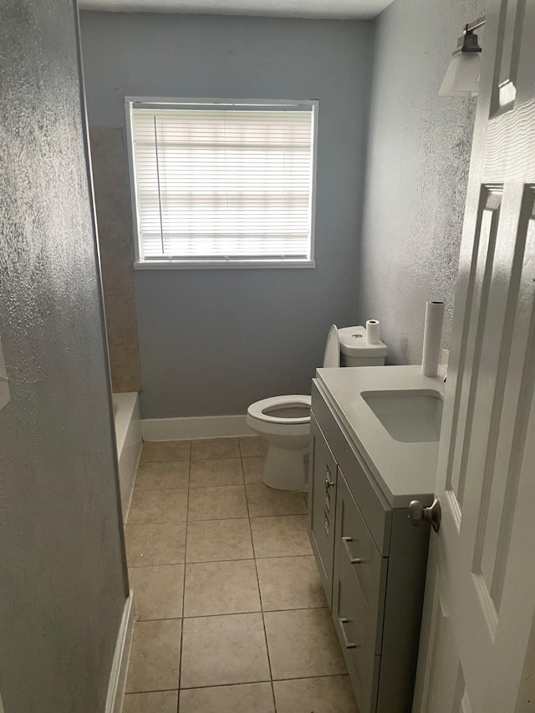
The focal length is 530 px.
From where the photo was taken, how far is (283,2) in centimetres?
265

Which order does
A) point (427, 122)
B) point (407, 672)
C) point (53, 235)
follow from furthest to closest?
point (427, 122), point (407, 672), point (53, 235)

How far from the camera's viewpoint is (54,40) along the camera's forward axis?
1.20 metres

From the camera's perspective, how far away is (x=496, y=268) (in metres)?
0.80

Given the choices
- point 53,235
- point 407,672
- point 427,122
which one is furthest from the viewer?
point 427,122

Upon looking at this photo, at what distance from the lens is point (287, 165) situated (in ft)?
10.5

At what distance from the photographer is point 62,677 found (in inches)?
43.2

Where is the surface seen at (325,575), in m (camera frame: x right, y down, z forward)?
(0.22, 0.81, 1.97)

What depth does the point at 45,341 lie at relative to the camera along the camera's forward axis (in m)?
1.06

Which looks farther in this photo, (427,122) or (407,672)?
(427,122)

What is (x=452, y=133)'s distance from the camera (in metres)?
2.02

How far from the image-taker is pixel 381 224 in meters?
2.90

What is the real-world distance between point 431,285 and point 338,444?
0.93m

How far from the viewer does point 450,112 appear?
2031mm

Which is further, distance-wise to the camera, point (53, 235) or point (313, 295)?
point (313, 295)

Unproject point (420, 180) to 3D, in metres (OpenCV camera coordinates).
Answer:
(0.67, -0.78, 2.35)

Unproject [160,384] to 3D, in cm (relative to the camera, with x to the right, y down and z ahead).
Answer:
(-69, 18, 344)

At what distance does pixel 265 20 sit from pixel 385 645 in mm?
2987

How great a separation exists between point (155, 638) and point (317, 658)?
23.7 inches

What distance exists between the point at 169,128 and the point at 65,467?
2417 mm

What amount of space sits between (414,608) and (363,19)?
293 centimetres

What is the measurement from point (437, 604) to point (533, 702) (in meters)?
0.52

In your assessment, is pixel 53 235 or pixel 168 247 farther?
pixel 168 247
